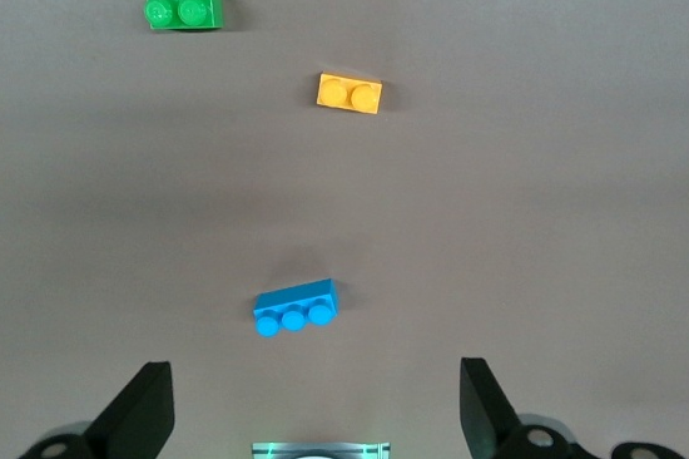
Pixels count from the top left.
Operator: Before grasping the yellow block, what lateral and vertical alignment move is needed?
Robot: 0.9 cm right; 12.7 cm up.
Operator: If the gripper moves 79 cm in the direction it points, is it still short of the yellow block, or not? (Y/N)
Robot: N.
